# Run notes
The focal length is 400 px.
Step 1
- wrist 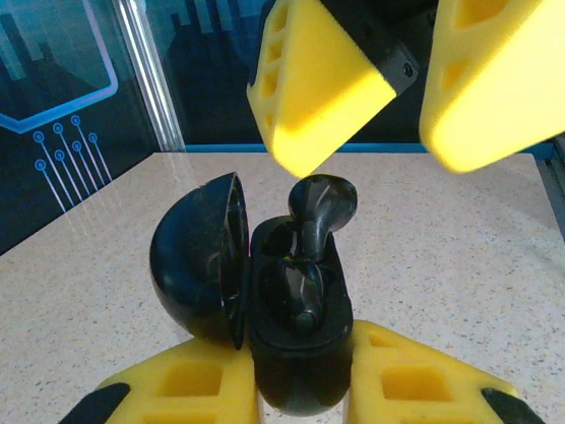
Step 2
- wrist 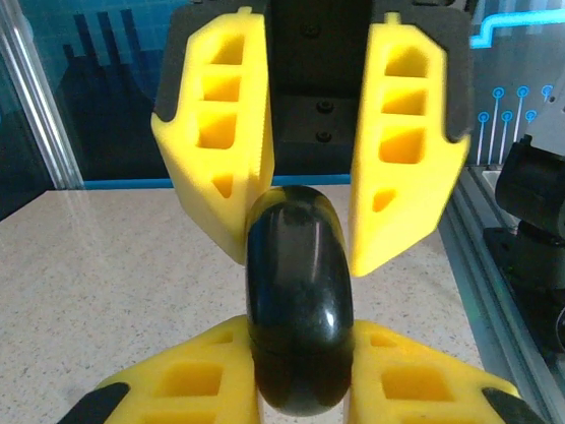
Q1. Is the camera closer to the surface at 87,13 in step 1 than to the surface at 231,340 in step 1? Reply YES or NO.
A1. NO

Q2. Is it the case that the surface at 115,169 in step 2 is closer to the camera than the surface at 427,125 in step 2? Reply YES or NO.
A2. NO

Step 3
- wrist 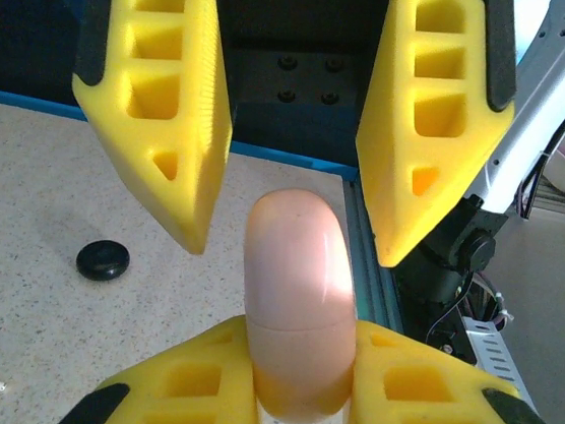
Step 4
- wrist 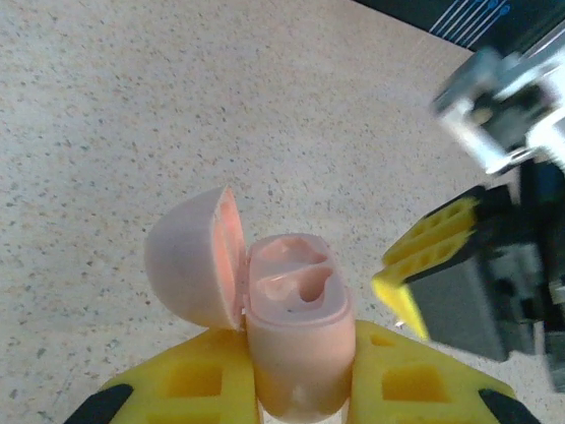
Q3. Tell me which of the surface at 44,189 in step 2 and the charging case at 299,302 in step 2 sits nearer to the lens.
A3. the charging case at 299,302 in step 2

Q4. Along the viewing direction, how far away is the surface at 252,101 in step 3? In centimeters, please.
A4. 14.6 centimetres

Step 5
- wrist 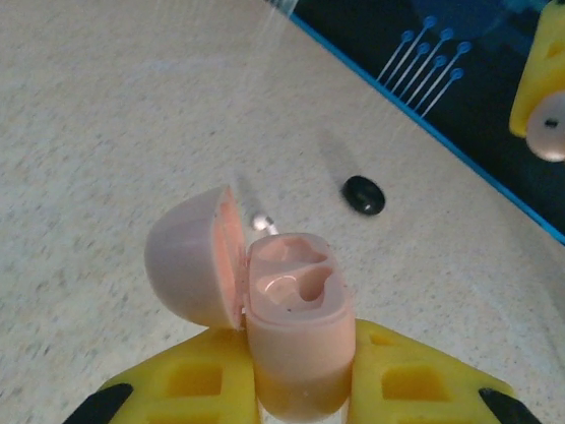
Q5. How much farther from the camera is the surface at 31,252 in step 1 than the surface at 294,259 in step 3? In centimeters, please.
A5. 50.0 centimetres

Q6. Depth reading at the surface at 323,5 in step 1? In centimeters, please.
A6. 13.1 centimetres

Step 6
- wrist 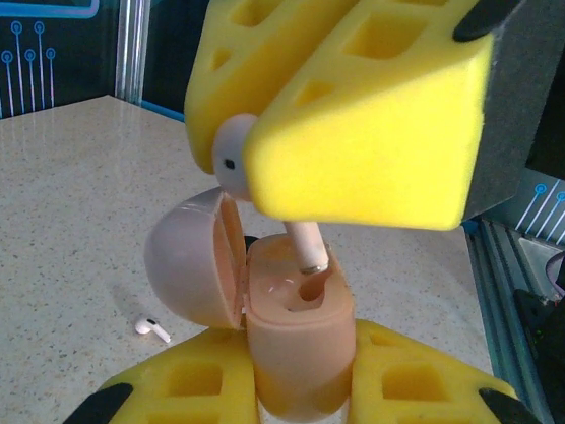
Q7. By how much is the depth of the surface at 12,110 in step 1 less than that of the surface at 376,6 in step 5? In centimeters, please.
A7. 11.4 centimetres

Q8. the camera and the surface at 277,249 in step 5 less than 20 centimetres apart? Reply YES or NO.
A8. YES

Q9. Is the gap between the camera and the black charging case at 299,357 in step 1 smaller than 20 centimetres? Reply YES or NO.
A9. YES

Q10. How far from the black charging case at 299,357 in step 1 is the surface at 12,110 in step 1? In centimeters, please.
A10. 66.9 centimetres

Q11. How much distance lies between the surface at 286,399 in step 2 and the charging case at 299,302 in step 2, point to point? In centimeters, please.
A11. 1.9 centimetres

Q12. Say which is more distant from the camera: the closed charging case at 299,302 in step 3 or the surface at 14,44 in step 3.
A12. the surface at 14,44 in step 3

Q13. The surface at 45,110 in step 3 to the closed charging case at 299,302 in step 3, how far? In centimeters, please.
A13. 78.0 centimetres

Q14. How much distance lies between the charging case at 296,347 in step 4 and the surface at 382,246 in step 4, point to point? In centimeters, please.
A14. 29.3 centimetres

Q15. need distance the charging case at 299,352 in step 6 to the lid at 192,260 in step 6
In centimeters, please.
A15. 2.3 centimetres

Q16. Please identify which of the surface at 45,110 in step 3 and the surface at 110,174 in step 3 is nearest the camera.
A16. the surface at 110,174 in step 3

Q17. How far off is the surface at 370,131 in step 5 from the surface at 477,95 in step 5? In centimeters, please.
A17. 23.5 centimetres

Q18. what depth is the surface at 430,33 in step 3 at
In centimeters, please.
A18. 8.0 centimetres

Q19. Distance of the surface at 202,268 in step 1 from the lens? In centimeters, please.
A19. 7.2 centimetres

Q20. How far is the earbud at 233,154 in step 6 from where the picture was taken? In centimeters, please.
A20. 6.5 centimetres

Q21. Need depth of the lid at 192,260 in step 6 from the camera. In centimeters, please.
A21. 6.5 centimetres

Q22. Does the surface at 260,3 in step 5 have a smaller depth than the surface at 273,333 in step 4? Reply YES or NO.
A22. NO

